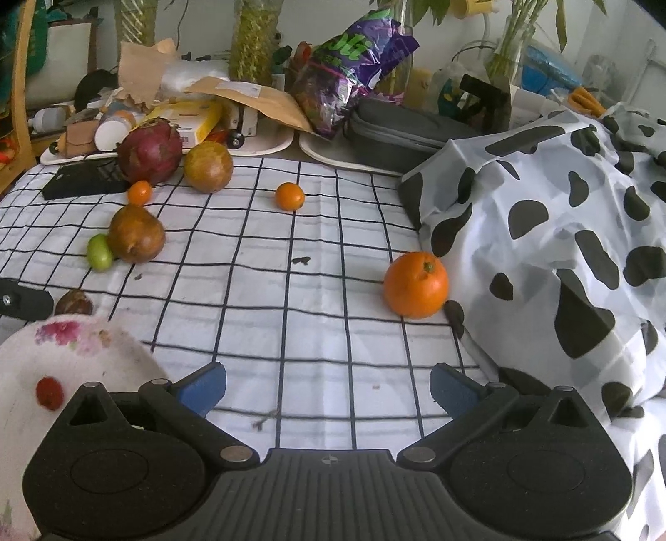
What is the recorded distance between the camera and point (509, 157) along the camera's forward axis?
0.270 meters

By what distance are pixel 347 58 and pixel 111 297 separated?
1.294 ft

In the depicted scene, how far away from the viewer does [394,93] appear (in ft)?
1.442

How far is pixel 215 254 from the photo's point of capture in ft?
0.847

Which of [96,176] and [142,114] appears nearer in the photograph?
[96,176]

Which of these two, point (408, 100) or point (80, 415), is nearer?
point (80, 415)

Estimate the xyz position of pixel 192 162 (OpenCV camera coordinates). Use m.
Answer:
(-0.140, -0.132, 0.280)

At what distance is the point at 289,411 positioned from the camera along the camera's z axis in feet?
0.607

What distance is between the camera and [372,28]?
305 millimetres

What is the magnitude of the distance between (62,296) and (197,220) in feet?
0.501

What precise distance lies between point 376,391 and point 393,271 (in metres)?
0.090

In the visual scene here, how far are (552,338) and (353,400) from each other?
15.4 cm

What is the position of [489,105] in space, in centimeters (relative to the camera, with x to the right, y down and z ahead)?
(26.5, -30.3, 39.8)

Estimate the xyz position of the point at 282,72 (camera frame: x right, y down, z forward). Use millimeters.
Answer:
(-120, -556, 649)

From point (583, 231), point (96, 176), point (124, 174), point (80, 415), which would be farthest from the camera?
point (96, 176)

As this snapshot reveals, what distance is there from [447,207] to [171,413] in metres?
0.315

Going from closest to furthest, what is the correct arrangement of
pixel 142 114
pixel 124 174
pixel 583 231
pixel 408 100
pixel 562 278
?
1. pixel 562 278
2. pixel 583 231
3. pixel 124 174
4. pixel 142 114
5. pixel 408 100

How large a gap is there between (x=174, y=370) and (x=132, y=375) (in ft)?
0.102

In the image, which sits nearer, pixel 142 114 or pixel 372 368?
pixel 372 368

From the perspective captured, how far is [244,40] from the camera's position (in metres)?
0.365

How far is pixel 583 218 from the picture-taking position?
0.826ft

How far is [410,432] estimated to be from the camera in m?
0.187

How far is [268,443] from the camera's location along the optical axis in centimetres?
16.9
